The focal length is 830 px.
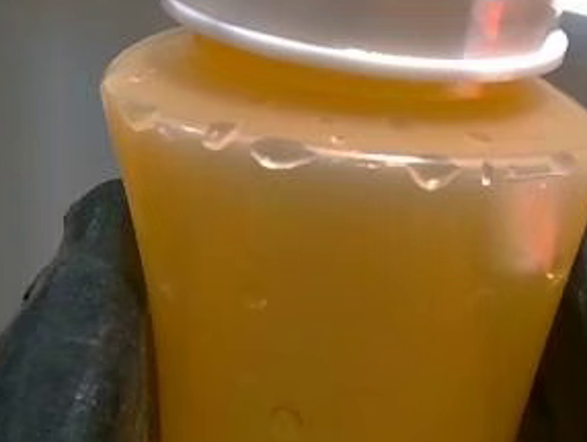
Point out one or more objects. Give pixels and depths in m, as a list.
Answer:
- squeeze bottle (358, 321): 0.066 m

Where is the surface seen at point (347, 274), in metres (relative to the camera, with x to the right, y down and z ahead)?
(0.004, 0.004, 0.064)

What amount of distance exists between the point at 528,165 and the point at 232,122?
0.075 feet

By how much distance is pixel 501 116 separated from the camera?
6.8 cm

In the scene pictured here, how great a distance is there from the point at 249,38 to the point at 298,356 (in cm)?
2.6

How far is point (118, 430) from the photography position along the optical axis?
6.2 centimetres

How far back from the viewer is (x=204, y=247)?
0.067m

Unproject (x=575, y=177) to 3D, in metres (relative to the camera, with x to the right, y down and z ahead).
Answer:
(0.022, -0.003, 0.067)

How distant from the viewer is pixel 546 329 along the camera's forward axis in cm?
7.4

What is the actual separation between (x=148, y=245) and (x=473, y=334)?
28 mm

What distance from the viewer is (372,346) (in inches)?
2.66

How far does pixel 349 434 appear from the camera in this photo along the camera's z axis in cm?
7.3

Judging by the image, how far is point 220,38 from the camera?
2.59 inches

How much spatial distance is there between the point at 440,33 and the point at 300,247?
0.063ft

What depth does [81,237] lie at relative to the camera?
2.94 inches
